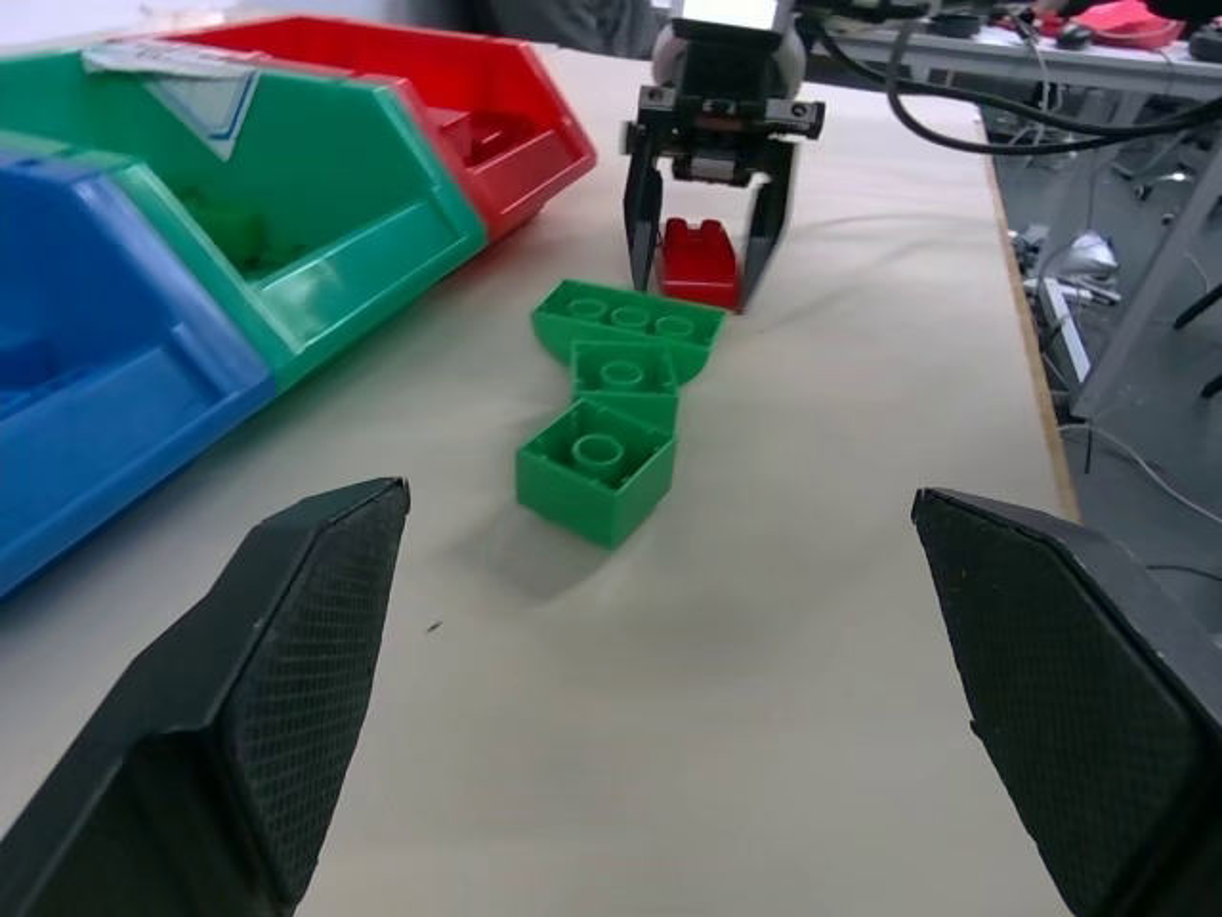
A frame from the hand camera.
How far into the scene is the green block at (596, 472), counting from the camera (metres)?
about 0.194 m
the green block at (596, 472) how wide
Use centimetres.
about 3.7 cm
